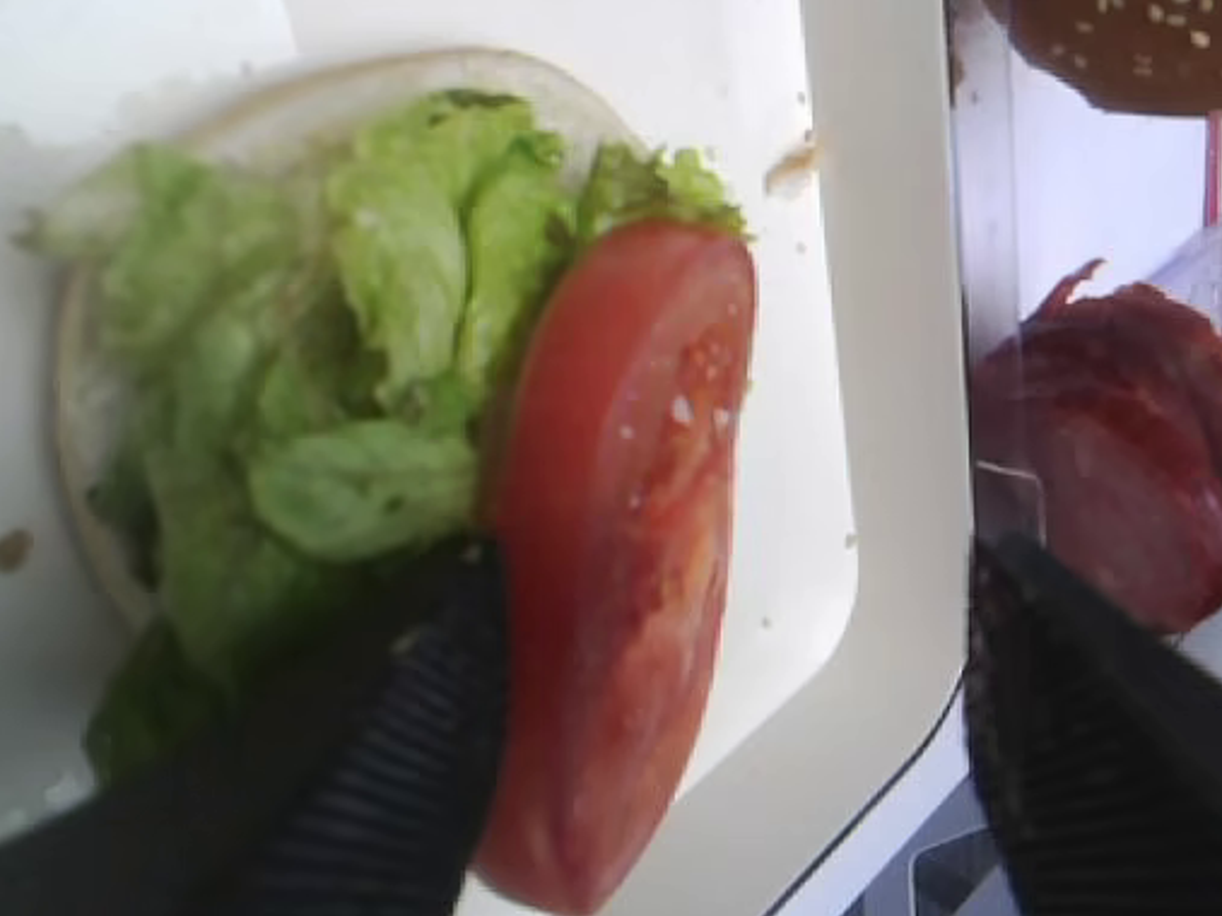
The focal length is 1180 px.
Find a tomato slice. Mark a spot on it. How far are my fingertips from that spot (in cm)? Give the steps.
Where the fingertips would meet: pixel (741, 615), depth: about 12.1 cm
Tomato slice: pixel (613, 507), depth: about 13.4 cm
Ahead = object depth - fingertip depth = 13.4 - 12.1 = 1.3 cm
Right of the fingertips: about -1.4 cm
Down from the fingertips: about -0.9 cm
Straight-line distance = sqrt(ahead^2 + right^2 + down^2) = sqrt(1.3^2 + (-1.4)^2 + (-0.9)^2) = 2.1 cm
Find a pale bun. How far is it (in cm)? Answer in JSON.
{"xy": [307, 112], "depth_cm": 13.1}
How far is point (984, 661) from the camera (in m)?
0.111
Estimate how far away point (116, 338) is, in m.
0.119
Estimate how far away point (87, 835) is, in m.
0.067
